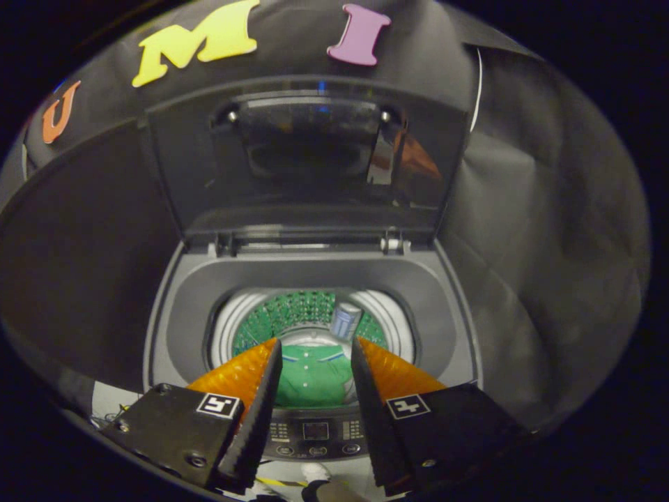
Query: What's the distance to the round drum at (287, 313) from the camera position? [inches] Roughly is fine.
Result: 13 in.
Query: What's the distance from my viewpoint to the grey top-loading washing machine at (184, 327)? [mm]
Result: 230 mm.
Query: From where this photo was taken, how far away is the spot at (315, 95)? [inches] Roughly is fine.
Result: 6 in.
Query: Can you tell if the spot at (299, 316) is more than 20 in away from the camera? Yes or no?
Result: No.
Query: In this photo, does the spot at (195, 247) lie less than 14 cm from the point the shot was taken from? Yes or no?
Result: No.
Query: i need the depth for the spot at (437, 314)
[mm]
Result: 268 mm.
